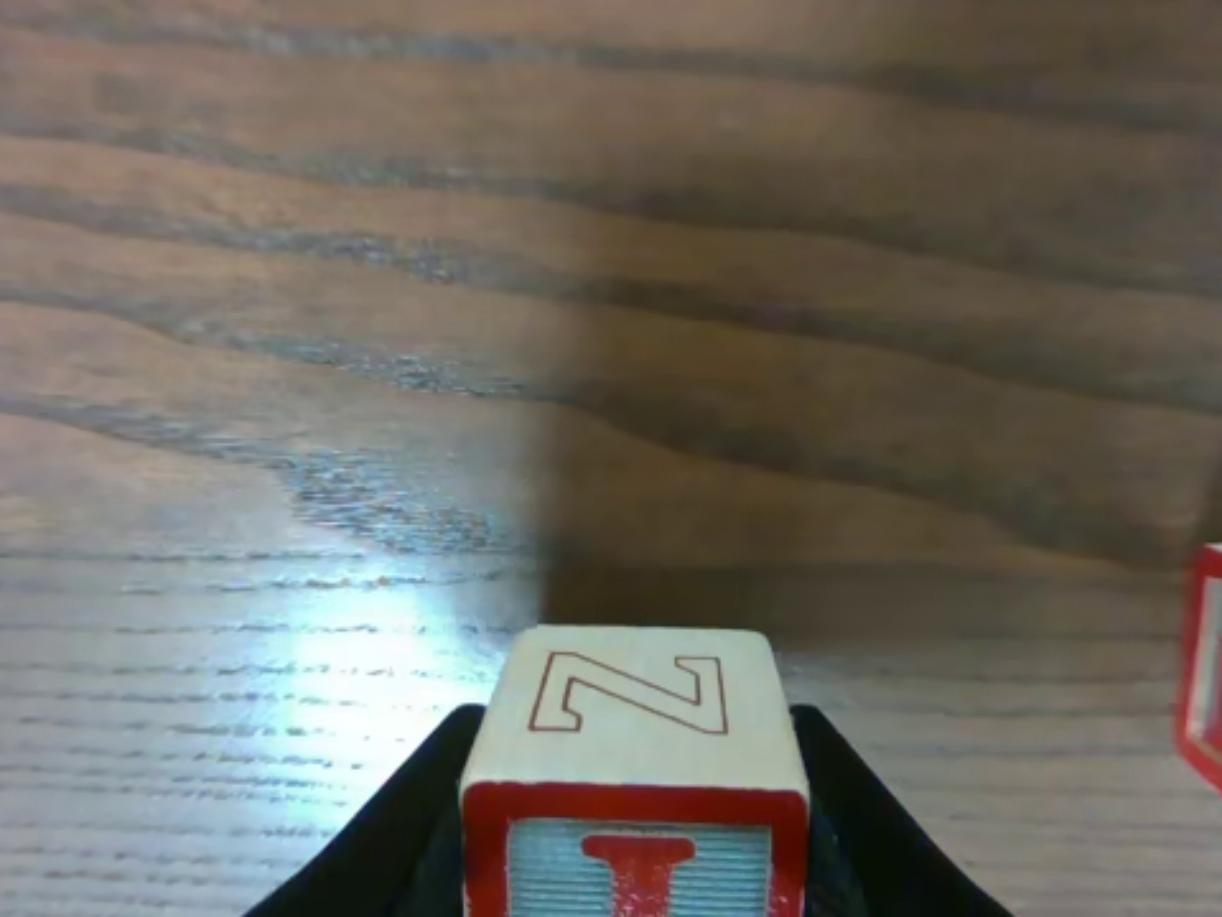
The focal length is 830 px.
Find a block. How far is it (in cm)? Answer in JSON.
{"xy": [632, 780], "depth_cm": 7.0}
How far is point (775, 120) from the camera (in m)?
0.10
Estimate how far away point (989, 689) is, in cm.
11.0
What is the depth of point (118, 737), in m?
0.12
